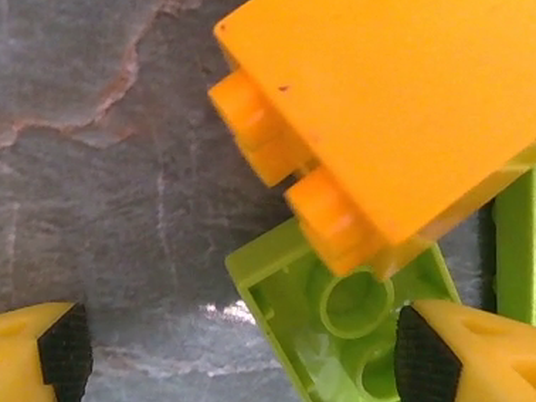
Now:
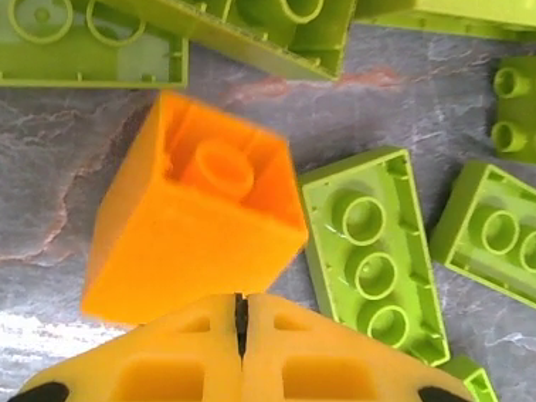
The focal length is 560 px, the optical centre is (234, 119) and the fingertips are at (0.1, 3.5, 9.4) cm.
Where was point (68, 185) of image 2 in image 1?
[146, 24]
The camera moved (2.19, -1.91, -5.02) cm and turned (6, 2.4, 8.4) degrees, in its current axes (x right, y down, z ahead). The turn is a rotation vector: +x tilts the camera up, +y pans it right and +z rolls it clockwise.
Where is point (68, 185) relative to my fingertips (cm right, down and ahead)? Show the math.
Same point in image 1: (146, 24)
Lens distortion: small
With the camera's turn undone = (146, 24) rotated by (-6, -2.4, -8.4) degrees = (114, 98)
Disparity in y = 98 − 185 = -87 px
Pixels from centre = 98 − 119 = -21 px
Depth = (focal length × move down − pixels from centre × move ahead) ÷ disparity = (560 × (-1.91) − (-21) × (-5.02)) ÷ (-87) = (-1069.6 − 105.42) ÷ (-87) = -1175.02 ÷ (-87) = 13.5 cm
Right of the camera = (x − centre x) × depth ÷ focal length = (68 − 234) × 13.5 ÷ 560 = -4.0 cm
Down from the camera = (y − centre y) × depth ÷ focal length = (185 − 119) × 13.5 ÷ 560 = 1.6 cm
Offset = (right, down, depth) − fingertips = (-4.0, 1.6, 13.5) − (0.1, 3.5, 9.4) = (-4.1, -1.9, 4.1) cm
Is that point where the fingertips would close? no
